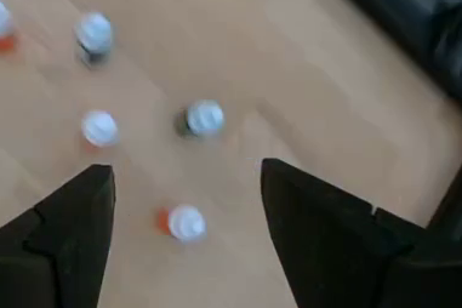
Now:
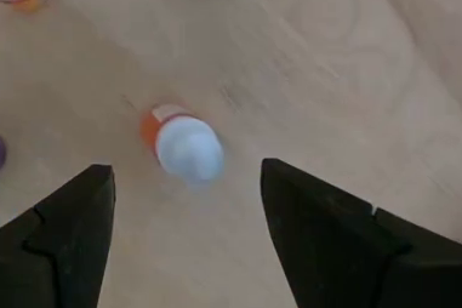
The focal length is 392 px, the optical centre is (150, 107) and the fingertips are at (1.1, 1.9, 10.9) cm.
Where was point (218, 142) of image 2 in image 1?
[204, 217]
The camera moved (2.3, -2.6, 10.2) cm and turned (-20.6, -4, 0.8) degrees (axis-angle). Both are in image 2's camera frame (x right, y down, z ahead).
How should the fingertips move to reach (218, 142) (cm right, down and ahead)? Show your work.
Match in image 1: (204, 217)
Lens distortion: small
With the camera's turn undone = (204, 217) rotated by (20.6, 4, -0.8) degrees = (231, 73)
Disparity in y = 73 − 142 = -69 px
Pixels from centre = 73 − 107 = -34 px
Depth = (focal length × move down − pixels from centre × move ahead) / disparity = (392 × (-2.6) − (-34) × 10.2) / (-69) = (-1019.2 − (-346.8)) / (-69) = -672.4 / (-69) = 9.7 cm
Right of the camera = (x − centre x) × depth / focal length = (218 − 150) × 9.7 / 392 = 1.7 cm
Down from the camera = (y − centre y) × depth / focal length = (142 − 107) × 9.7 / 392 = 0.9 cm
Offset = (right, down, depth) − fingertips = (1.7, 0.9, 9.7) − (1.1, 1.9, 10.9) = (0.6, -1.0, -1.2) cm
Would the fingertips close on that exact spot? maybe
